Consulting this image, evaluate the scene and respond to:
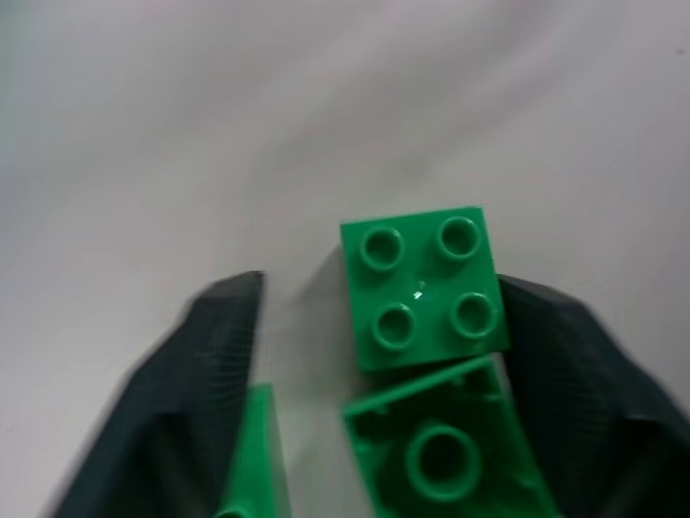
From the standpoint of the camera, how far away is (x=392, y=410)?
3.34 inches

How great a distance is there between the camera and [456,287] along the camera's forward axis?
3.41 inches

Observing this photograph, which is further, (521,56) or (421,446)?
(521,56)

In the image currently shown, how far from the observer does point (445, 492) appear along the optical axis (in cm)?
7.6

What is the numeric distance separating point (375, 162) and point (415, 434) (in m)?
0.067

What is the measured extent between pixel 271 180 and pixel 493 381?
0.239ft

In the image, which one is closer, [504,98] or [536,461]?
[536,461]

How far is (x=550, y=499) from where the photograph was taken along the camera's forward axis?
7.1 centimetres

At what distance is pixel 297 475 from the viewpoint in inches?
3.73

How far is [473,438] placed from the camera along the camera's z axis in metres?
0.081

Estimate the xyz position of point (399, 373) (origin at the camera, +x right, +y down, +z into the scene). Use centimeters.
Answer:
(1.2, 2.4, 9.1)

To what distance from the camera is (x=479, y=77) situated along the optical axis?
116mm

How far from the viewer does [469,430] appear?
0.269 ft

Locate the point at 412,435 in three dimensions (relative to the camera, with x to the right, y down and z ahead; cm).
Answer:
(1.3, 3.4, 8.2)

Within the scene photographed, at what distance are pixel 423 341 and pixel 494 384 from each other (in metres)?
0.016

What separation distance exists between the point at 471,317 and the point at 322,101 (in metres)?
0.072

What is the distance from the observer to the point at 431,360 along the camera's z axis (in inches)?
3.37

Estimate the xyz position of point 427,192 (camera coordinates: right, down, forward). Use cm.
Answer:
(2.1, -1.7, 10.7)

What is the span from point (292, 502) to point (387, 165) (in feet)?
0.274
